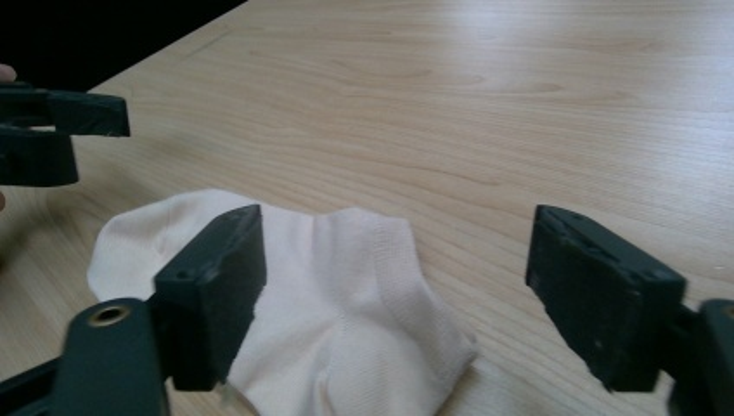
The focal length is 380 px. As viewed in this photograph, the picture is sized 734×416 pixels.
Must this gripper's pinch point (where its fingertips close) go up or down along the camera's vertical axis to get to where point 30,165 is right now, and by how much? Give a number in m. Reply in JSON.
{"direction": "up", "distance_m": 0.024}

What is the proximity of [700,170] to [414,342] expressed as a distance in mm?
149

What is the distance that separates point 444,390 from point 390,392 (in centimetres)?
1.8

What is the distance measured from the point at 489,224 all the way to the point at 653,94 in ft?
0.431

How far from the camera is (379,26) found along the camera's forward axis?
14.39 inches

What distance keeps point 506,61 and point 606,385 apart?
0.247 m

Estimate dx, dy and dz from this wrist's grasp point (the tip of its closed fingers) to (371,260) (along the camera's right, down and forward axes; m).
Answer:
(-0.007, 0.015, 0.043)

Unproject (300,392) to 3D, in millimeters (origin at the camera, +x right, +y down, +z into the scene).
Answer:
(-23, 66, 133)

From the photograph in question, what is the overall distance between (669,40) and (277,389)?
1.001ft

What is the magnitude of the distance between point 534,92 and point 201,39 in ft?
1.356

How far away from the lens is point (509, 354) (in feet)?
0.429

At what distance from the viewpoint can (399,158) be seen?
0.718 feet

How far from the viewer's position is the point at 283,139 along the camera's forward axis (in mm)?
261

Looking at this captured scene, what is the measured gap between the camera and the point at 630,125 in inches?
7.68

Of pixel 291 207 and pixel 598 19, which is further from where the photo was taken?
pixel 598 19

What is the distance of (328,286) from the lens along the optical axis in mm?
158

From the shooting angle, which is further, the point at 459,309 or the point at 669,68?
the point at 669,68

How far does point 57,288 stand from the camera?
205 millimetres

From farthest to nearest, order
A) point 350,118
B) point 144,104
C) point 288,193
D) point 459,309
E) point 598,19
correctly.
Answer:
point 144,104, point 598,19, point 350,118, point 288,193, point 459,309

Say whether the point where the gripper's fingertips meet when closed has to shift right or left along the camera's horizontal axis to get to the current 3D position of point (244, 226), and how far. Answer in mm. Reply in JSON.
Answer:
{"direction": "left", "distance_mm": 37}

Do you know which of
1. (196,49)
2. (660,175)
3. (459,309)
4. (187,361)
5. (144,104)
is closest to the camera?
(187,361)

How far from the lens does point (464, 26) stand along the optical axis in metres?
0.323

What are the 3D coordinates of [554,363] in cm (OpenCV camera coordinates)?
(6.3, 5.2, 12.5)

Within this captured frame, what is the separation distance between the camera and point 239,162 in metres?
0.254

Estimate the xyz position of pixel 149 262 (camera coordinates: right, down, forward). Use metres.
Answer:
(-0.109, 0.028, 0.189)

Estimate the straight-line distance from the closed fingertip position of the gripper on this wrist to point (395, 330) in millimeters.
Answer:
47
